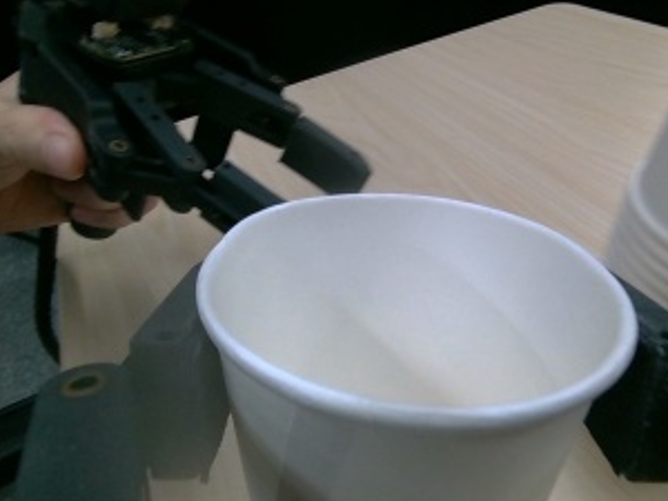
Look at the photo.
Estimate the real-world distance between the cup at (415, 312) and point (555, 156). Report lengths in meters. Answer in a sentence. From the cup at (415, 312) to point (555, 156) it is 0.293 m.
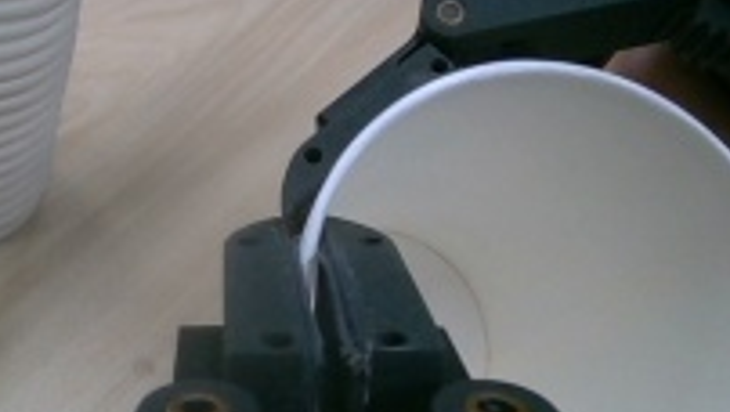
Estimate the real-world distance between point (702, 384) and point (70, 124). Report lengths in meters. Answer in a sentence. From point (702, 384) to point (70, 124) it is 0.218 m.
